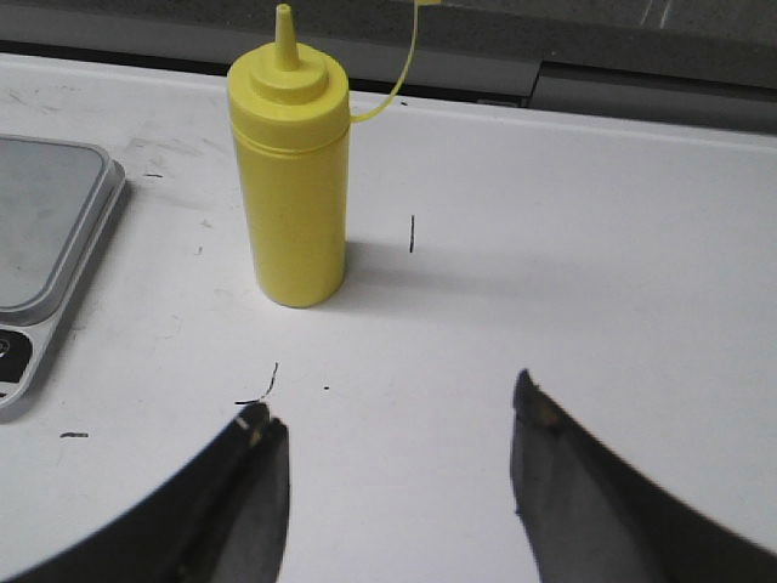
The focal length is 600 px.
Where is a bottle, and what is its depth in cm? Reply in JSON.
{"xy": [289, 112], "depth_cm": 28.6}
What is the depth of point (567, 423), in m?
0.097
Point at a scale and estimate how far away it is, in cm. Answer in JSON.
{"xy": [61, 187], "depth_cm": 41.0}
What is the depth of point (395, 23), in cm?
49.8
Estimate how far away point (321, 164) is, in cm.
31.0
